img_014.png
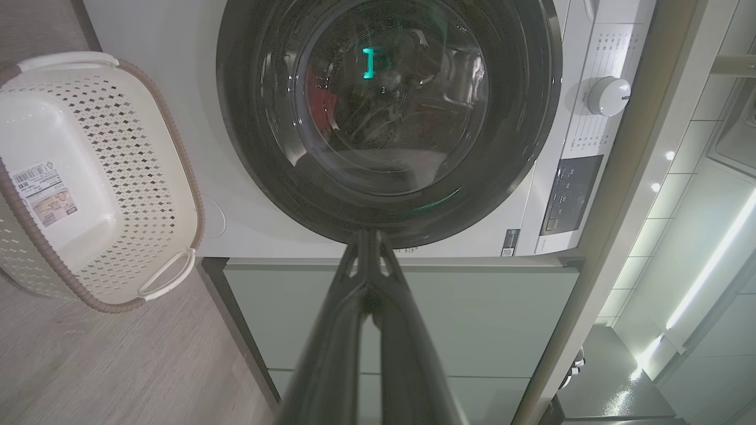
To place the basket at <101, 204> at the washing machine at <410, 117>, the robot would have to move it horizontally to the right in the image.
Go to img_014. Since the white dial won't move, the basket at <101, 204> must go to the right in the image to meet it.
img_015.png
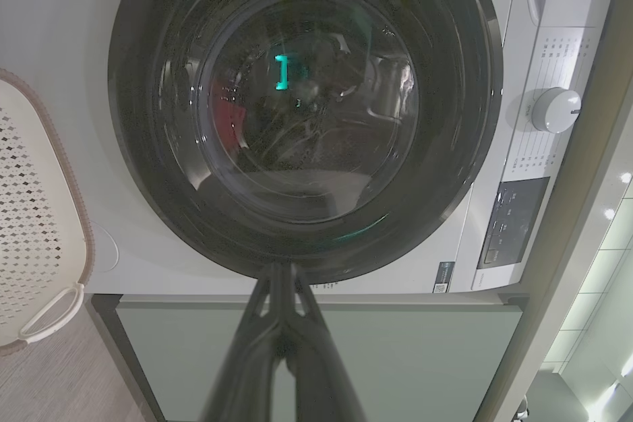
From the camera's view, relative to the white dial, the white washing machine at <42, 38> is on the left.
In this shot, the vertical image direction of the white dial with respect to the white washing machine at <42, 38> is down.
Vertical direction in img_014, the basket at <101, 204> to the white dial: up.
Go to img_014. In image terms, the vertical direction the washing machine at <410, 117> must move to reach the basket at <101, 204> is down.
